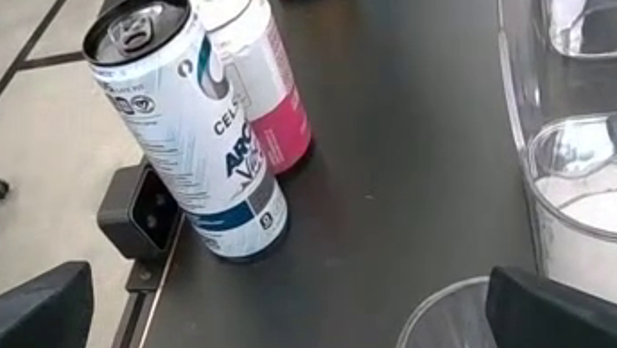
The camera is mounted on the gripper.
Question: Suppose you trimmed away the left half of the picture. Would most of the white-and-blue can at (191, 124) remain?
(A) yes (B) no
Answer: B

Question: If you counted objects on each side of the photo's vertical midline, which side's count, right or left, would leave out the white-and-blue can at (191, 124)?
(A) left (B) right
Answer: B

